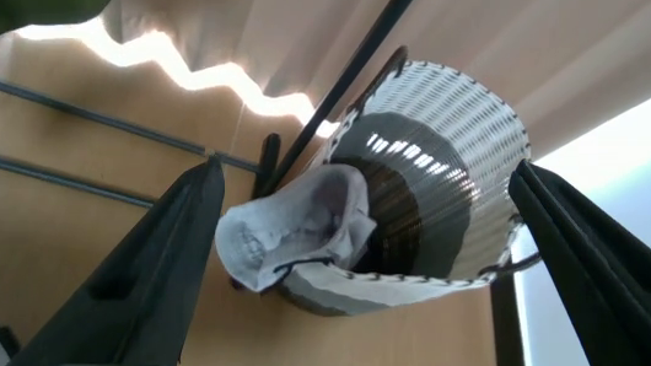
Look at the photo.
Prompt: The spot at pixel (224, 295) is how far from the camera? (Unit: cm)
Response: Approximately 80.3 centimetres.

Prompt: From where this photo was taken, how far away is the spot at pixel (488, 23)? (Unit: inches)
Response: About 29.2 inches.

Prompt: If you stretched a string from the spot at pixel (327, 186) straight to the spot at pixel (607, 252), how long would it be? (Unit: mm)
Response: Around 312 millimetres.

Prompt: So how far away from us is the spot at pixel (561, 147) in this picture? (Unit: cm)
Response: Roughly 100.5 centimetres from the viewpoint.

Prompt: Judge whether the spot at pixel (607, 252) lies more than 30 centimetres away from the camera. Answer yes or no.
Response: No

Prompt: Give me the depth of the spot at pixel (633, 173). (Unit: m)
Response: 0.841 metres.

